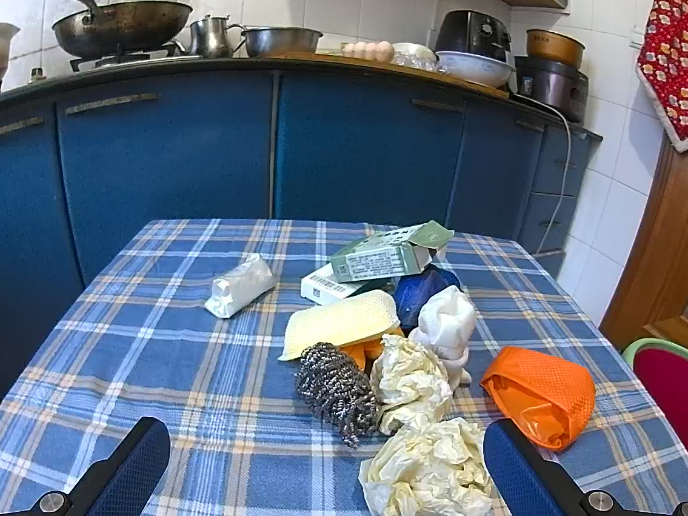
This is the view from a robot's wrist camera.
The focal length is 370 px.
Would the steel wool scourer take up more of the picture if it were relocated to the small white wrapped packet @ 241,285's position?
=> No
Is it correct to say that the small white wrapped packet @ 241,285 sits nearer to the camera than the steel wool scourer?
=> No
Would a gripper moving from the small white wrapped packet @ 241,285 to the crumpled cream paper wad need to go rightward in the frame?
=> Yes
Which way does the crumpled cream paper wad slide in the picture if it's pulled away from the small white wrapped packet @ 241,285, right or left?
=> Right
